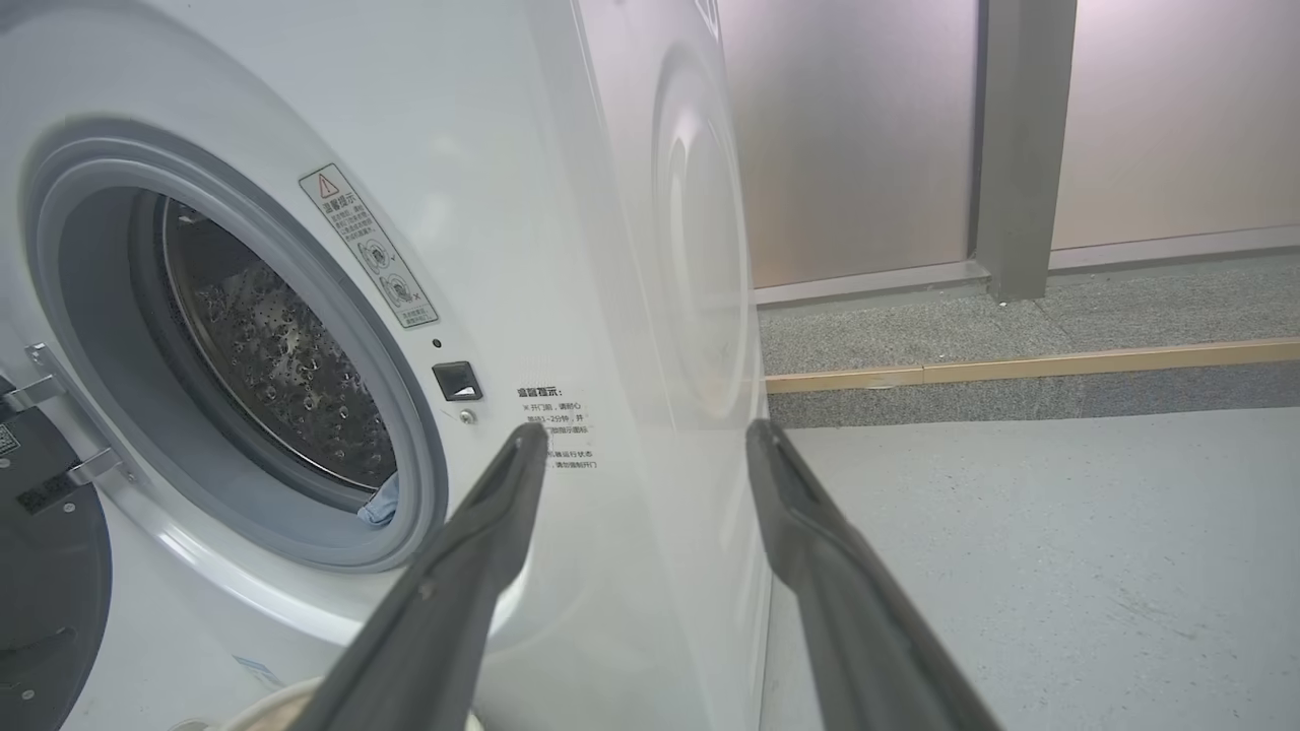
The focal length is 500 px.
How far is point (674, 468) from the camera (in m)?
0.287
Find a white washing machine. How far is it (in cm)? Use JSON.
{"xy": [345, 194], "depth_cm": 23.1}
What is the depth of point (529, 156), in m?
0.185
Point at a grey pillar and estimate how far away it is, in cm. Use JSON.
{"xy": [1027, 26], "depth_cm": 79.2}
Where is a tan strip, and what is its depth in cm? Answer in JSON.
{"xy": [950, 374], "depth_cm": 84.7}
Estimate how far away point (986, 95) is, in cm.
93.8
